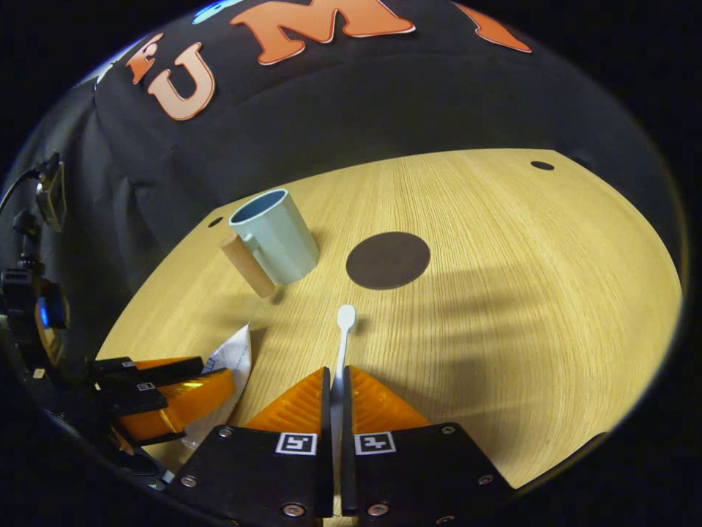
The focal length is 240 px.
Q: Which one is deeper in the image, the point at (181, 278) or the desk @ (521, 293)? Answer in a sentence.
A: I'd go with the point at (181, 278).
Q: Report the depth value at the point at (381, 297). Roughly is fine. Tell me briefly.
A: Roughly 22cm.
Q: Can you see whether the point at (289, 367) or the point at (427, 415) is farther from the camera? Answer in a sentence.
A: It's the point at (289, 367).
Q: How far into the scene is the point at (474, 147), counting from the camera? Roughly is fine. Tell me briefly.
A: Maybe 44cm.
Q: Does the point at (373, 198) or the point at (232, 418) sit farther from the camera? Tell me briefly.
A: The point at (373, 198).
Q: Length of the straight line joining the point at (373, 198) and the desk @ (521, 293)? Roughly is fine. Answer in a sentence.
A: That's roughly 29cm.
